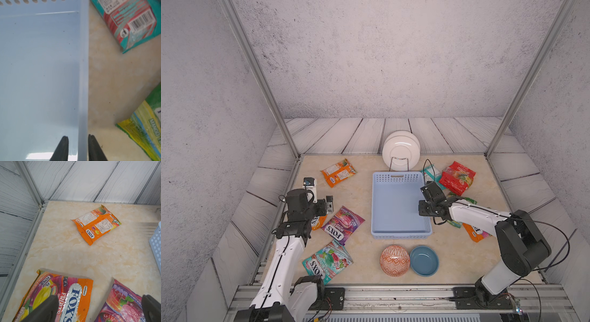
The distance between the lens and the purple bag seen at [121, 303] is 207 millimetres.
Pixel [84, 315] is at a depth of 214 millimetres.
The estimated distance from pixel [72, 255] to the purple bag seen at [121, 303] is 192 millimetres.
The distance from the camera to pixel [72, 255] is 309 millimetres.
